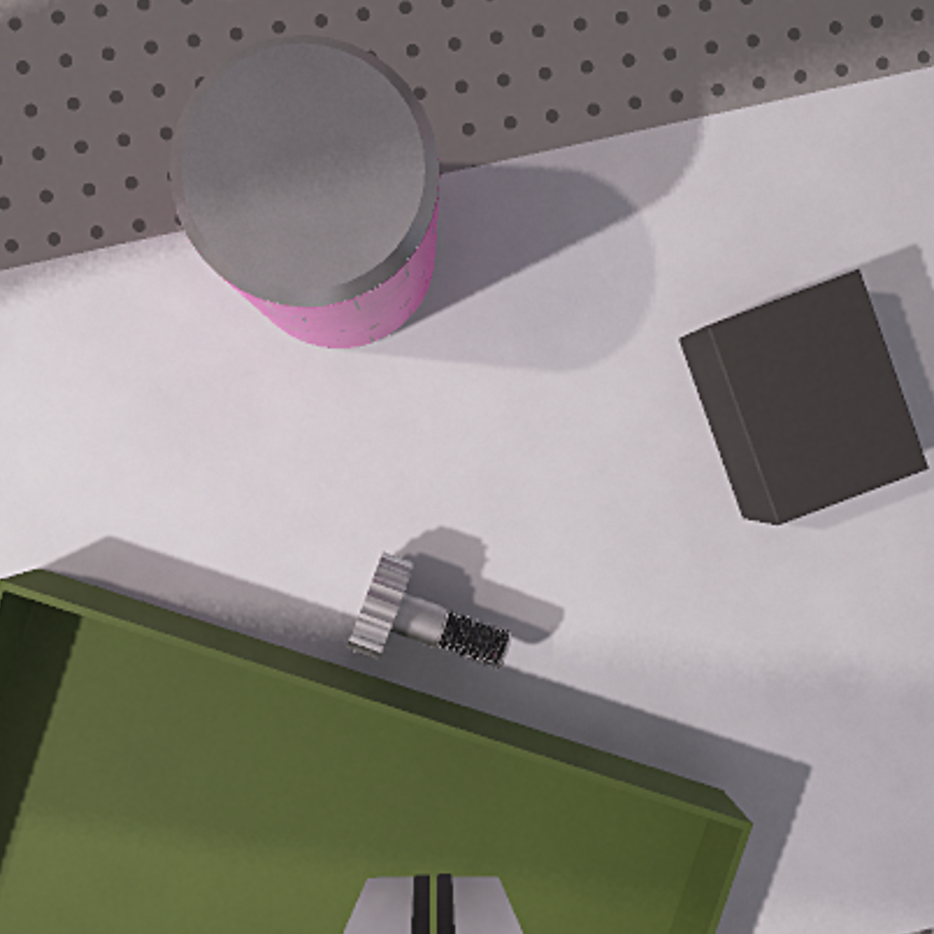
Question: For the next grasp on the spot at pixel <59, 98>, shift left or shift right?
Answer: Left.

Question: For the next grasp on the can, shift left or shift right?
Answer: Left.

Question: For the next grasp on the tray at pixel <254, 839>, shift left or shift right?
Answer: Left.

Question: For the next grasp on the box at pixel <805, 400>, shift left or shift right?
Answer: Right.

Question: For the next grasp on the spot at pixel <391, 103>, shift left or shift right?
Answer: Left.

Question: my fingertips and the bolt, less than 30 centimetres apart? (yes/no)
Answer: Yes.

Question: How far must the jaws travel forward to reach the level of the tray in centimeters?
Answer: 24.6 centimetres.

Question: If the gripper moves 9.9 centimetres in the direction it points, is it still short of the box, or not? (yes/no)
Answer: Yes.

